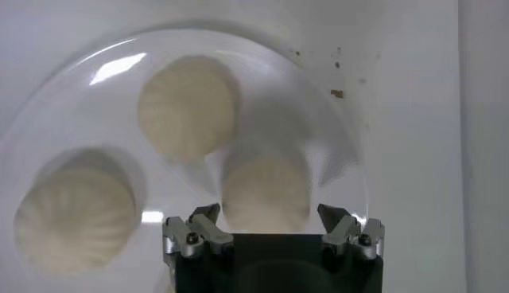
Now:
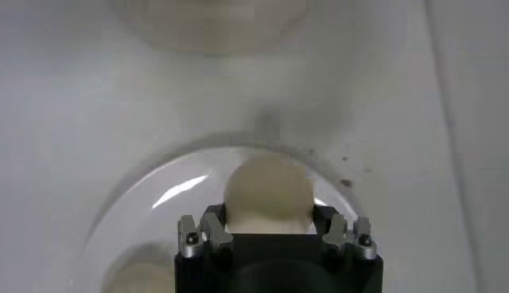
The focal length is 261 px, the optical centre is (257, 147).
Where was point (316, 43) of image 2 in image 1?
out of view
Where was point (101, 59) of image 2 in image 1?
out of view
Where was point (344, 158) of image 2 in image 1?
[336, 64]
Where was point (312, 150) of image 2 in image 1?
[299, 50]
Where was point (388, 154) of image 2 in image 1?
[389, 63]
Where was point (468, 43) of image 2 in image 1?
out of view
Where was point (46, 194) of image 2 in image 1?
out of view
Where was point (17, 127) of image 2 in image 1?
out of view
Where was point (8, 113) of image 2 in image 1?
out of view
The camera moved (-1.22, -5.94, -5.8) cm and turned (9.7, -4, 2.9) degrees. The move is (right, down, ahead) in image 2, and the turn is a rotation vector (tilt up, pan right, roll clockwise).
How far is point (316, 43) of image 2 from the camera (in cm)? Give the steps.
In image 1: out of view, so can't triangulate
Depth: about 35.8 cm
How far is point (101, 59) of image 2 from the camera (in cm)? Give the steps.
In image 1: out of view, so can't triangulate
Depth: about 32.7 cm
